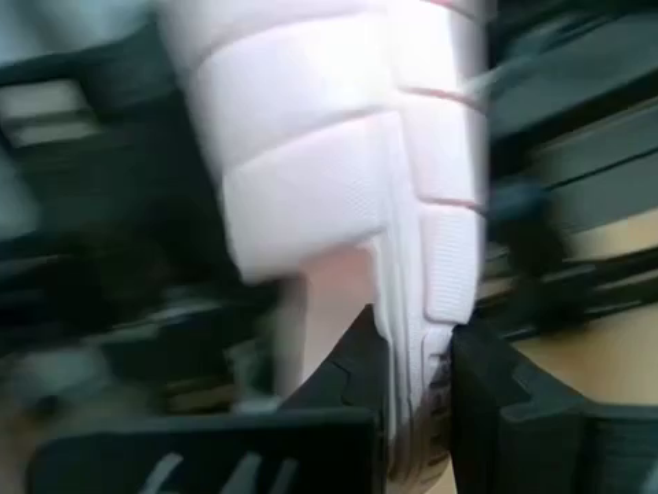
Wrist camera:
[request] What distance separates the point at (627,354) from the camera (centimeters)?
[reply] approx. 39.1 cm
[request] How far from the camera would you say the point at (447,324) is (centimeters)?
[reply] approx. 8.7 cm
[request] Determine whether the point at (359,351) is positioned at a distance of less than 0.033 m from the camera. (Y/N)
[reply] N
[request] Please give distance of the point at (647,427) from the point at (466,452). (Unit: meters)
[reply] approx. 0.048 m
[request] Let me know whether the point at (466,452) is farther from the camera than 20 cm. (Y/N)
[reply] N
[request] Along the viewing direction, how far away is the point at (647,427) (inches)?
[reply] approx. 1.3 in
